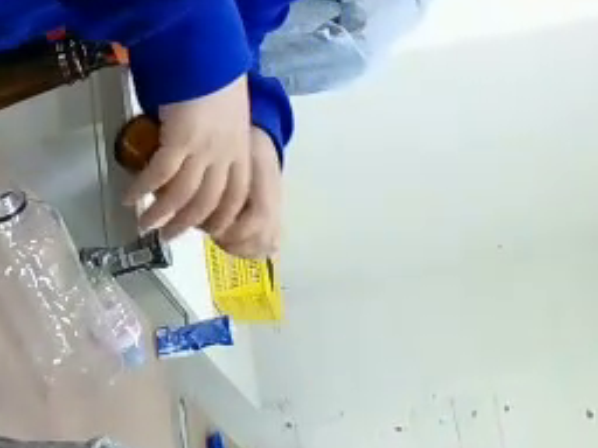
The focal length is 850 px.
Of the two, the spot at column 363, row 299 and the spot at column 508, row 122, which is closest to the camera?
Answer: The spot at column 508, row 122.
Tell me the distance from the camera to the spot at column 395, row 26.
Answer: 1.28 meters.
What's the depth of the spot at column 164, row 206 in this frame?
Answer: 0.55 meters.
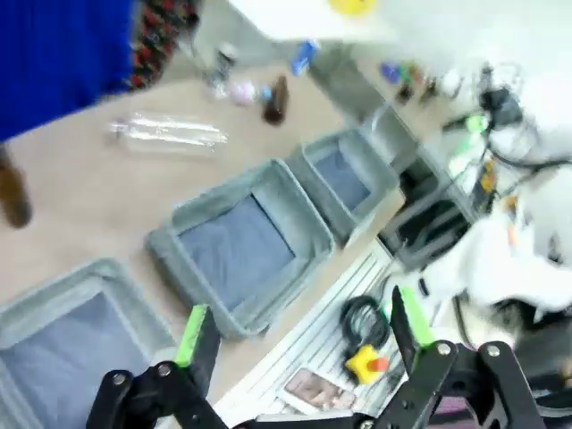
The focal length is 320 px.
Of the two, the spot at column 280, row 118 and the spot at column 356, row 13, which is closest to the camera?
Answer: The spot at column 280, row 118.
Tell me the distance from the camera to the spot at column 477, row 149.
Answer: 1.68 meters.
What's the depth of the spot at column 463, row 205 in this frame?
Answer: 1.62 meters.
